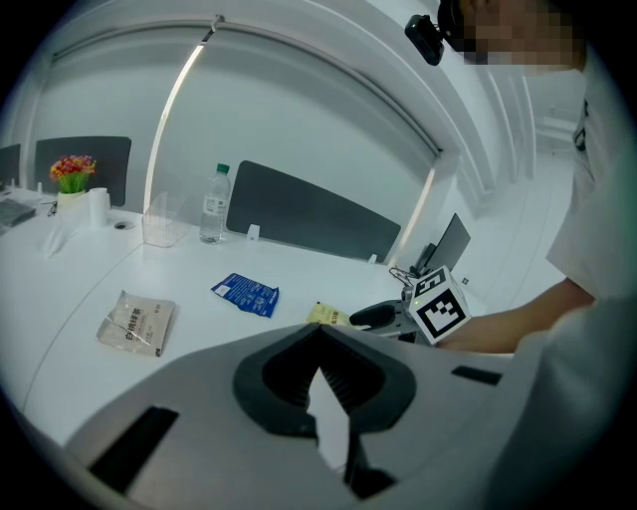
Say the depth of the blue packet at (x=245, y=294). Measure in m. Depth: 0.261 meters.
Ranking pixel (x=234, y=329) and pixel (x=390, y=218) by distance from the camera, which comes out farther? Looks like pixel (x=390, y=218).
Find which of pixel (x=284, y=251) and pixel (x=188, y=305) lies farther from the camera. Probably pixel (x=284, y=251).
